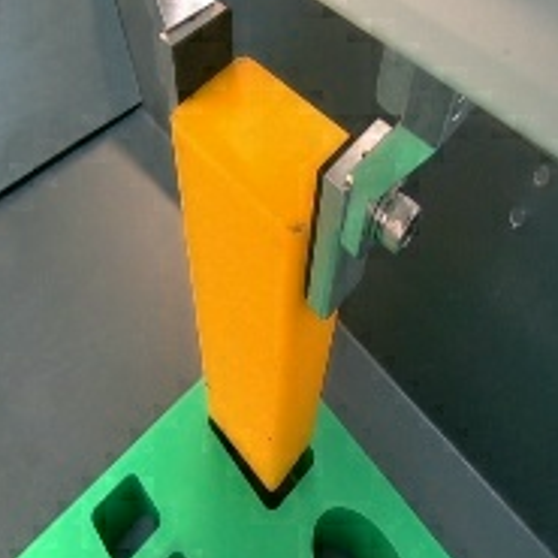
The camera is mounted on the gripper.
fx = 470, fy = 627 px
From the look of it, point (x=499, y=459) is 29.6 centimetres from the camera.
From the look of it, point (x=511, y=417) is 28.5 centimetres from the camera.
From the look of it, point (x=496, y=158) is 25.5 centimetres from the camera.
